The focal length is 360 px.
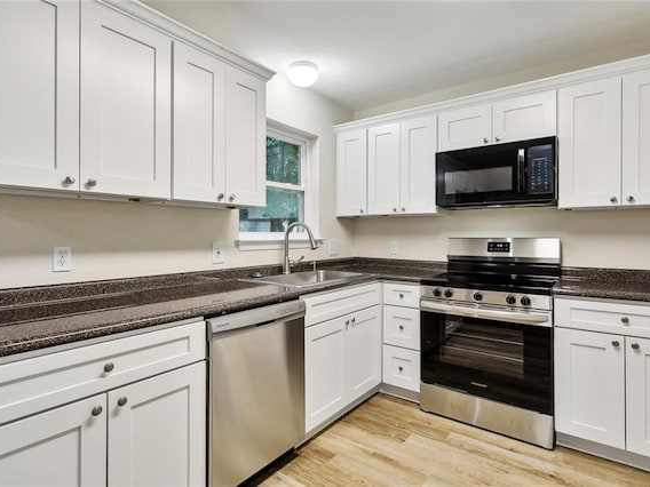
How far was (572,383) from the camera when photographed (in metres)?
2.09

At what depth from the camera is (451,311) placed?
8.02ft

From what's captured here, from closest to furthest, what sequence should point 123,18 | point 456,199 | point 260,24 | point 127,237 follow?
point 123,18 → point 127,237 → point 260,24 → point 456,199

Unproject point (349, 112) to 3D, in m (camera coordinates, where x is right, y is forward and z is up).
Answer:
(0.25, 3.70, 1.33)

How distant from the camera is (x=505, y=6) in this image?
2.08 metres

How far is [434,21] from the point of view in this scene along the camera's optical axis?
7.26 feet

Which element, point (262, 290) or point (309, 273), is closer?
point (262, 290)

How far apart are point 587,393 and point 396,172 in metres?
1.98

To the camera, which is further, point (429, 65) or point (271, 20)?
point (429, 65)

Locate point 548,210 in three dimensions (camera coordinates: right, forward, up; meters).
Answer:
(1.65, 2.70, 0.24)

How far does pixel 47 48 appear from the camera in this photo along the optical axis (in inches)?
53.8

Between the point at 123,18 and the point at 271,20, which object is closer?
the point at 123,18

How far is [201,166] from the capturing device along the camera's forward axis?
194 cm

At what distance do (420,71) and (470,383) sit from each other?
2324 millimetres

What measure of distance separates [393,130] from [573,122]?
1273mm

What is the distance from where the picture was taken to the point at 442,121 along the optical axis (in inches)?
112

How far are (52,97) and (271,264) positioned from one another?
1.68m

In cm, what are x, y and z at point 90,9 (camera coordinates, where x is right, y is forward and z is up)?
(-95, 147, 95)

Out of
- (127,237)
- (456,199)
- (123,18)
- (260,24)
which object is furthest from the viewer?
(456,199)

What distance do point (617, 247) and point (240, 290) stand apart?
97.9 inches

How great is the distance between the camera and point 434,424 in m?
2.40

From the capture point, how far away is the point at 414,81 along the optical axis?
3.05 meters

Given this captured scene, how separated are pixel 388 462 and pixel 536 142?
2.18m
